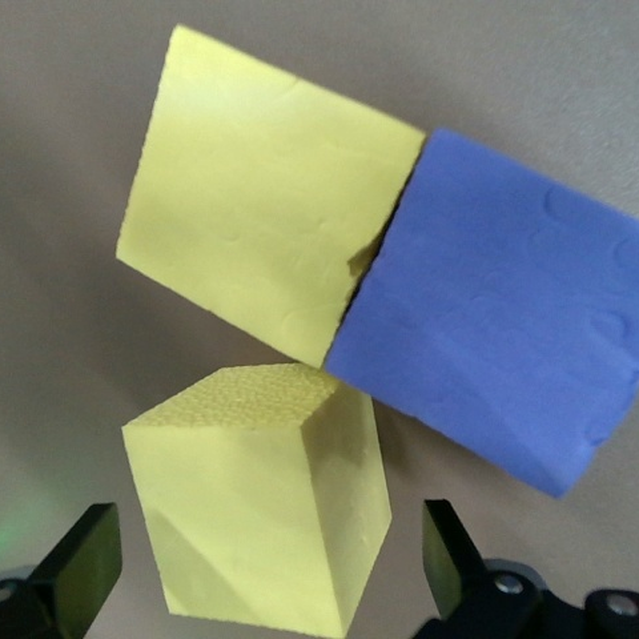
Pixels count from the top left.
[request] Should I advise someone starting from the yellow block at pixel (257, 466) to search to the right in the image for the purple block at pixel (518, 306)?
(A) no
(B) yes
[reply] (B)
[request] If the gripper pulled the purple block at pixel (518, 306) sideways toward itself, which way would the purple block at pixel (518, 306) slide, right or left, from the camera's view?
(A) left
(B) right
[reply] (A)
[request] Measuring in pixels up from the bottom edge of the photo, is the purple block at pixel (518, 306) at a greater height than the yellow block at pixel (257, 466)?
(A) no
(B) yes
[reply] (B)
